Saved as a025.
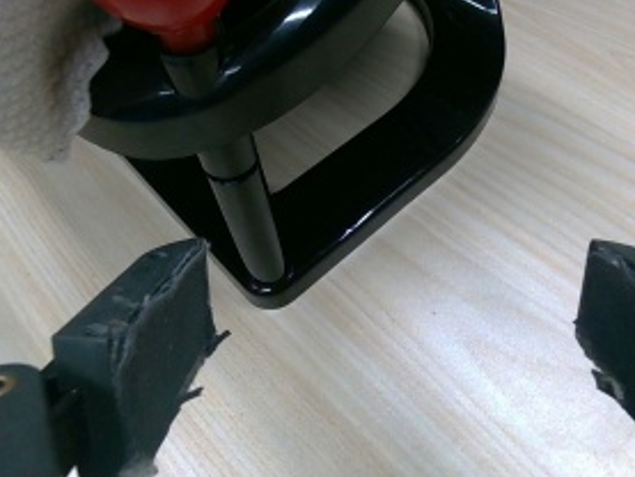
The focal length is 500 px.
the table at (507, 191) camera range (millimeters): 222
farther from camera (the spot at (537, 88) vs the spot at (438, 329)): spot at (537, 88)
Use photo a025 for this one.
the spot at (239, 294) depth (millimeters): 207
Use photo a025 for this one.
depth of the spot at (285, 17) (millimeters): 95
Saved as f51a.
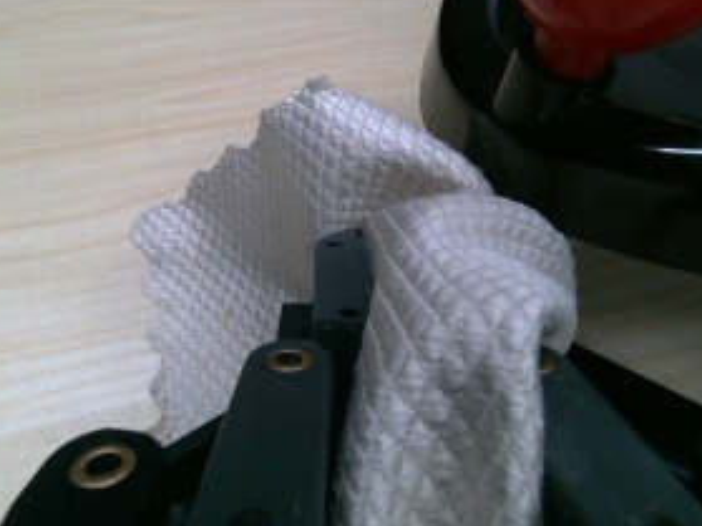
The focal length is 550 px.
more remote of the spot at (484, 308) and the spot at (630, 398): spot at (630, 398)
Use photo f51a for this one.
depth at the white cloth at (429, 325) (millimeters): 72
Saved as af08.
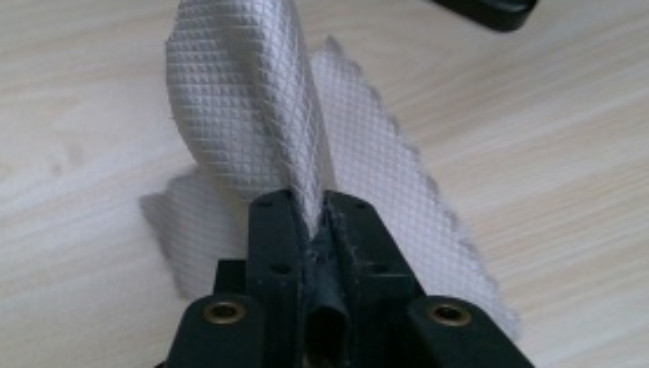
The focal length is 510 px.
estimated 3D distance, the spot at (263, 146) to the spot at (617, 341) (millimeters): 154
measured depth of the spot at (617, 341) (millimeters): 191
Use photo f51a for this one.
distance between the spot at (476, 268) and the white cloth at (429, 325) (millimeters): 11
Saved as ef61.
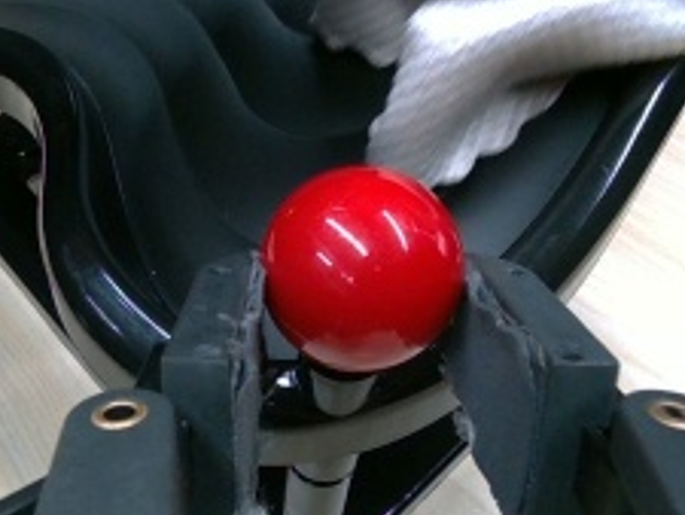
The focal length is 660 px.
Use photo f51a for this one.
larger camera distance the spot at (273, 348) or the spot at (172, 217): spot at (172, 217)
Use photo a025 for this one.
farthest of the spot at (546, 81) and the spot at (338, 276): spot at (546, 81)
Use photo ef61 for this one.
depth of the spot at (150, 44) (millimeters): 189
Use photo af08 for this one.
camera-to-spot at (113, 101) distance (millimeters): 198
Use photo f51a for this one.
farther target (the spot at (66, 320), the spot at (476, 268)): spot at (66, 320)
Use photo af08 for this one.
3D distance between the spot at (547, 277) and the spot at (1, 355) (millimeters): 196
